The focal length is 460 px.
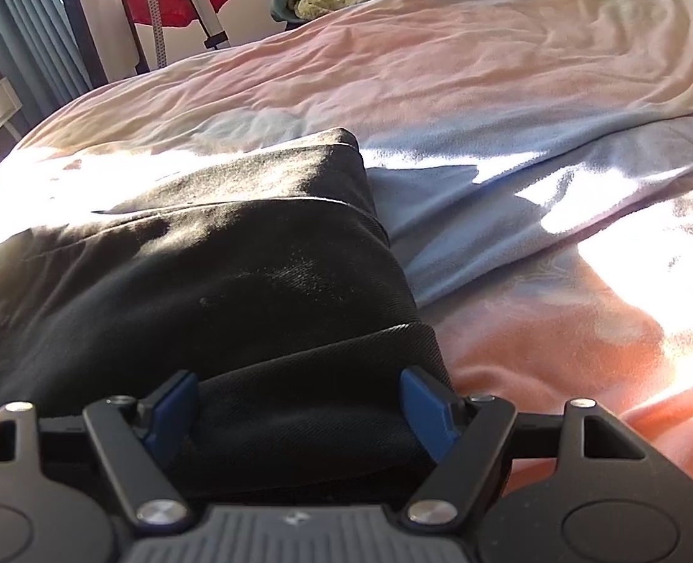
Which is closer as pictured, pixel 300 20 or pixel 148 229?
pixel 148 229

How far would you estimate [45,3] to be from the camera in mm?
1268

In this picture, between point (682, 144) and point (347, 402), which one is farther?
point (682, 144)

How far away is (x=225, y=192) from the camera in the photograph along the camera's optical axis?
0.845ft

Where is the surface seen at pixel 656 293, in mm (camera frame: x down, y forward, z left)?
(7, 190, -153)

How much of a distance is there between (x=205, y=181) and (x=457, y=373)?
0.597 ft

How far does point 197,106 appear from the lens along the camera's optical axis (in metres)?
0.504

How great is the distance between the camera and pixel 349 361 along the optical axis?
14.5cm

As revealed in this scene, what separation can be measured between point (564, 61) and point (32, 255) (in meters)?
0.494

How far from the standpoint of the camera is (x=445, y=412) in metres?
0.100

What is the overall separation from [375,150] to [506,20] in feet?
0.999

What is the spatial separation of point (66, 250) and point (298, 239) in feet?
0.481

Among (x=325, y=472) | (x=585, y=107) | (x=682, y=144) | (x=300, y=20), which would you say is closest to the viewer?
(x=325, y=472)

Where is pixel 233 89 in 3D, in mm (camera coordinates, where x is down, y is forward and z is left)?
(-231, 510, 132)

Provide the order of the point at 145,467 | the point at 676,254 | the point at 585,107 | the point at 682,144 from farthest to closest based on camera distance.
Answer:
the point at 585,107, the point at 682,144, the point at 676,254, the point at 145,467

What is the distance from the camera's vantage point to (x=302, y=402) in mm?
141

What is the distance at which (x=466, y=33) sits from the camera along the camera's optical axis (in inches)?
18.29

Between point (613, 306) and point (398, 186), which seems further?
point (398, 186)

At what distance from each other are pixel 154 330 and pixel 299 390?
2.97 inches

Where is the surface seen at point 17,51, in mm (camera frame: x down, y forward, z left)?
(-964, 1383, 1343)

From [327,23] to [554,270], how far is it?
0.514 m

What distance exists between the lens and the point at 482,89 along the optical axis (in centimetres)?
37.7

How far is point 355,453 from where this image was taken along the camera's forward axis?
134 mm
